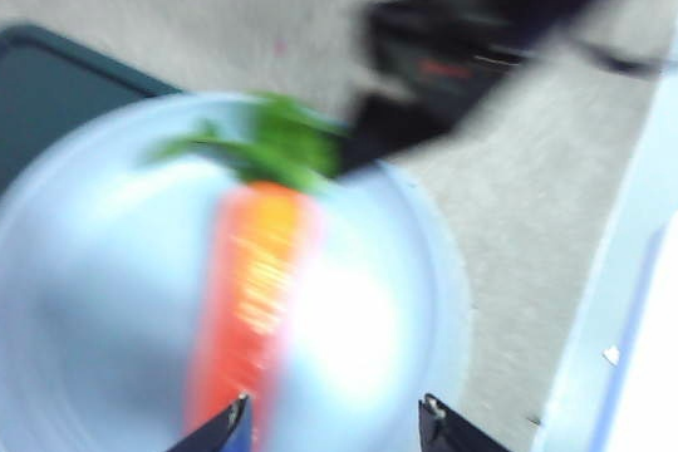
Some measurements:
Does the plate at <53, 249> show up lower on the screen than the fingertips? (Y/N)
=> N.
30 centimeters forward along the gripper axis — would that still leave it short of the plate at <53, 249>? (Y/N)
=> N
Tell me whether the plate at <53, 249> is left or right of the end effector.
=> Confirmed: left.
